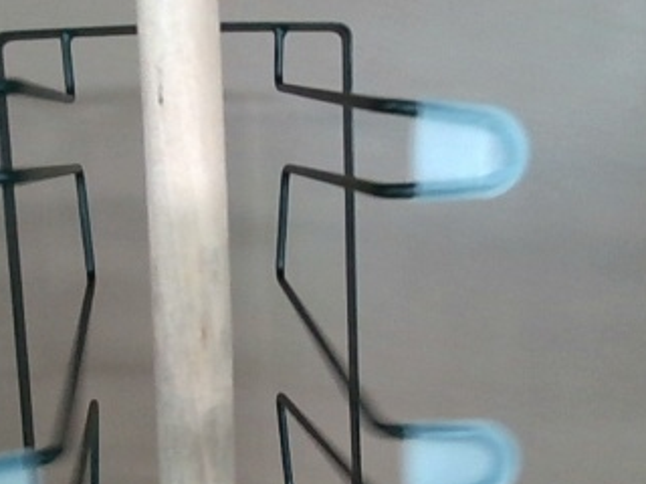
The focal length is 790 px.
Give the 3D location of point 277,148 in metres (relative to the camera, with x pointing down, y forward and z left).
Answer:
(-0.050, 0.422, 0.025)

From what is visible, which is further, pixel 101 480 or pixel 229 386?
pixel 101 480

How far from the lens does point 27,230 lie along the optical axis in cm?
40.1

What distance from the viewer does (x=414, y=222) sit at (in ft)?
1.440

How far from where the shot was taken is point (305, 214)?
42.7 centimetres

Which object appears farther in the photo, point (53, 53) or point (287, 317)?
point (287, 317)

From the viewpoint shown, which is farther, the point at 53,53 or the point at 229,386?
the point at 53,53

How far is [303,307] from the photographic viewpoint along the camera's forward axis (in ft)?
1.410

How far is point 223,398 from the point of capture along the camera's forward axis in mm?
135

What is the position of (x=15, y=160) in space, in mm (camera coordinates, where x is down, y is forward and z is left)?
(-43, 397, 161)

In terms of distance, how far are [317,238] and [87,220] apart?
0.406 feet

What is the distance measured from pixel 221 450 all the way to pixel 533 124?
1.162ft

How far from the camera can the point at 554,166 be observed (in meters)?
0.451

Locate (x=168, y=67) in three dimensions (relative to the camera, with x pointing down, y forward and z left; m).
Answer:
(-0.029, 0.128, 0.026)

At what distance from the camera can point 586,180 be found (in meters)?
0.455

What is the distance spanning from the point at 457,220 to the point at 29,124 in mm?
237

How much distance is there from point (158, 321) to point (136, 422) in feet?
1.010

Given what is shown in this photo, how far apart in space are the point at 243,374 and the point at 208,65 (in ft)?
1.038

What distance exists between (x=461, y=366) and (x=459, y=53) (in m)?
0.174

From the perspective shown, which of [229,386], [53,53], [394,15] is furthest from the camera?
[394,15]

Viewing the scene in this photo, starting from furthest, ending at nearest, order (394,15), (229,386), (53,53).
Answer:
(394,15) → (53,53) → (229,386)

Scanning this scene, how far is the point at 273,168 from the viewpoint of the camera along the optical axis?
42.2cm

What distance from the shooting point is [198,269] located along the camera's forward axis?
13.1 centimetres
